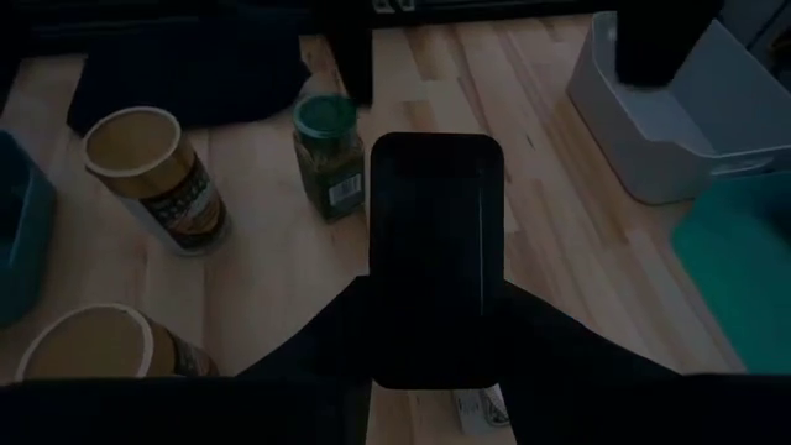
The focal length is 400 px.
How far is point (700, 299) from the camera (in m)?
0.342
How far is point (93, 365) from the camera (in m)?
0.185
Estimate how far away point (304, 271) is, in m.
0.333
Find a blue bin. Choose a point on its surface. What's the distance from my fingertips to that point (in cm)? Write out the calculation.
Where the fingertips would meet: at (436, 293), depth ≈ 10.9 cm
Blue bin: at (26, 187), depth ≈ 33.4 cm
Ahead = object depth − fingertip depth = 33.4 − 10.9 = 22.5 cm
Right of the fingertips ≈ -32.1 cm
Down from the fingertips ≈ -5.0 cm
Distance = √(ahead² + right² + down²) = √(22.5² + (-32.1)² + (-5.0)²) = 39.5 cm
